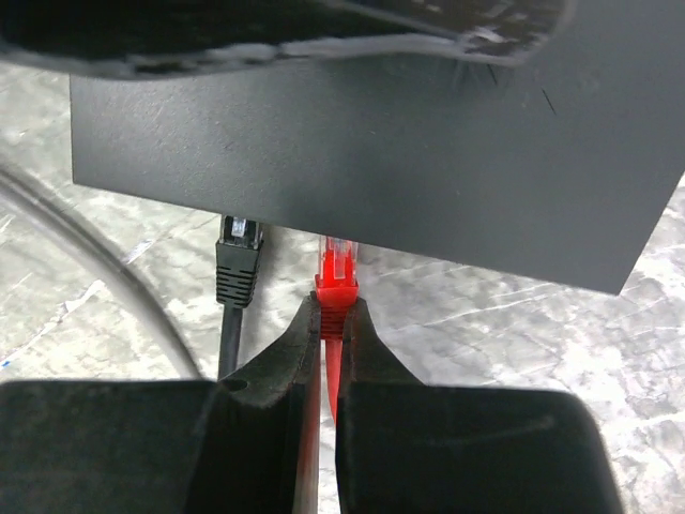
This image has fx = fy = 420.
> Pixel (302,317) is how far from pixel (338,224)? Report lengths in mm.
roughly 28 mm
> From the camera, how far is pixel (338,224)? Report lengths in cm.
roughly 11.5 cm
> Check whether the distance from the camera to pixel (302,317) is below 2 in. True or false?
false
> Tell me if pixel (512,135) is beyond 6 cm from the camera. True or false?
true
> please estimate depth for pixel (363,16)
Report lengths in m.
roughly 0.058 m
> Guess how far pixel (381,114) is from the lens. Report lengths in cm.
roughly 10.1 cm
